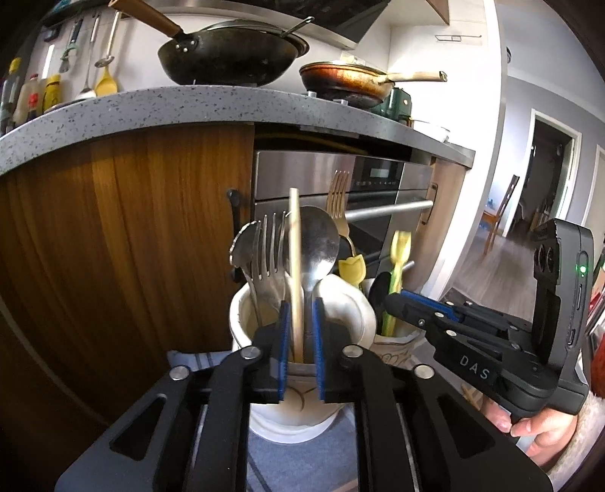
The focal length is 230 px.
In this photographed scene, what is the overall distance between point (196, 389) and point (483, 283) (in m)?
1.986

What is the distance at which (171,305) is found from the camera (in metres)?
0.325

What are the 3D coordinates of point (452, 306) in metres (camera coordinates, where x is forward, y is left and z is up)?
(0.158, -0.123, -0.046)

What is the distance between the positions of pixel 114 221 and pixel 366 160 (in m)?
0.450

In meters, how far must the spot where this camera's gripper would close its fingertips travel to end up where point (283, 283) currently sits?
0.025

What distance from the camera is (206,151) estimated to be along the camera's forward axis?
257mm

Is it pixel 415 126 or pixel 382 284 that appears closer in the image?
pixel 382 284

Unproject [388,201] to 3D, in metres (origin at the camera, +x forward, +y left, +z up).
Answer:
(0.556, -0.218, 0.122)

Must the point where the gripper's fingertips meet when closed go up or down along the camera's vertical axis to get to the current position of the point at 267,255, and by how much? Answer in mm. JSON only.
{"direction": "up", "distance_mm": 31}

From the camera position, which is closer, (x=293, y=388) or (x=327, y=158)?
(x=293, y=388)

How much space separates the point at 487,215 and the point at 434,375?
7.938 ft

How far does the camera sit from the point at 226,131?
0.853 ft

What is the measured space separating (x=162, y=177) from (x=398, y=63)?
55.00 inches

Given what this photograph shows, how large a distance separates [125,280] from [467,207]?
125.8 cm

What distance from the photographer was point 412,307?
6.25 inches

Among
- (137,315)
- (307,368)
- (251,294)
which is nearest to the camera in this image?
(307,368)

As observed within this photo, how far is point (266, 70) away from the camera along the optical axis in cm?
41.6

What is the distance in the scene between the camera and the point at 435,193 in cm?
69.8

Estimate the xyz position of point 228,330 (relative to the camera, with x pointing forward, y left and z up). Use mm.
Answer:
(429, 147, -161)

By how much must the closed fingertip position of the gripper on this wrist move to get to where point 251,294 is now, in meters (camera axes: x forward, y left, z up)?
(0.009, 0.031, 0.008)

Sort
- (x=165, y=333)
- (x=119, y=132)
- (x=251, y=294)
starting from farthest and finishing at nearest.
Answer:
(x=165, y=333), (x=119, y=132), (x=251, y=294)

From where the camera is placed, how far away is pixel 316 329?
0.095 meters

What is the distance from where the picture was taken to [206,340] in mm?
404

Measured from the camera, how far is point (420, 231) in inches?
30.41

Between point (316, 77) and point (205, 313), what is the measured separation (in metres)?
0.702

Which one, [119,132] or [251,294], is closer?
[251,294]

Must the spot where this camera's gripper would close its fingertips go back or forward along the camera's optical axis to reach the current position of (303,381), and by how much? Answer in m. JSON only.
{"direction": "back", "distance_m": 0.025}
